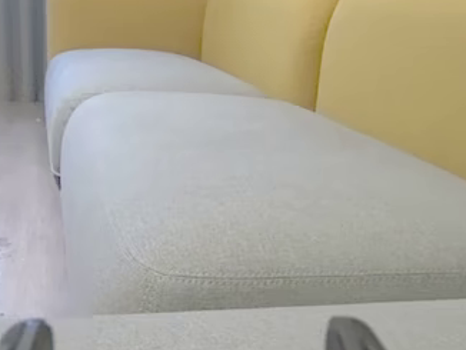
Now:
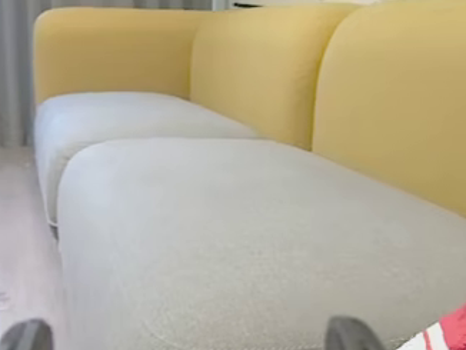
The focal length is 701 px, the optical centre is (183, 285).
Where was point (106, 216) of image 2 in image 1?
[103, 157]
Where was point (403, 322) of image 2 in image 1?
[373, 257]
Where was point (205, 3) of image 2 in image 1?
out of view
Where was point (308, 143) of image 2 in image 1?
[312, 103]
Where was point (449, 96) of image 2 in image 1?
[447, 56]
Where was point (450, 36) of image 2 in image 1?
out of view
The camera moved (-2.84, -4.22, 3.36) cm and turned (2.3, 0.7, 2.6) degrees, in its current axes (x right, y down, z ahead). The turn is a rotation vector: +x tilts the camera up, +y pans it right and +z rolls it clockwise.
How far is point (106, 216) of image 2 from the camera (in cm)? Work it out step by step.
In image 1: (103, 157)
Lens distortion: small
Corrected for the turn = (103, 157) rotated by (-2.3, -0.7, -2.6) degrees = (90, 190)
Parallax in y = 190 - 216 = -26 px
Pixels from centre = 190 - 285 = -95 px
Depth = (focal length · move down - pixels from centre · move ahead) / parallax = (701 · (-4.22) - (-95) · 3.36) / (-26) = (-2958.22 - (-319.2)) / (-26) = -2639.02 / (-26) = 101.5 cm
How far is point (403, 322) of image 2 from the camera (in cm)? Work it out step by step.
In image 1: (373, 257)
Lens distortion: small
Corrected for the turn = (373, 257) rotated by (-2.3, -0.7, -2.6) degrees = (363, 277)
Parallax in y = 277 - 322 = -45 px
Pixels from centre = 277 - 285 = -8 px
Depth = (focal length · move down - pixels from centre · move ahead) / parallax = (701 · (-4.22) - (-8) · 3.36) / (-45) = (-2958.22 - (-26.88)) / (-45) = -2931.34 / (-45) = 65.1 cm
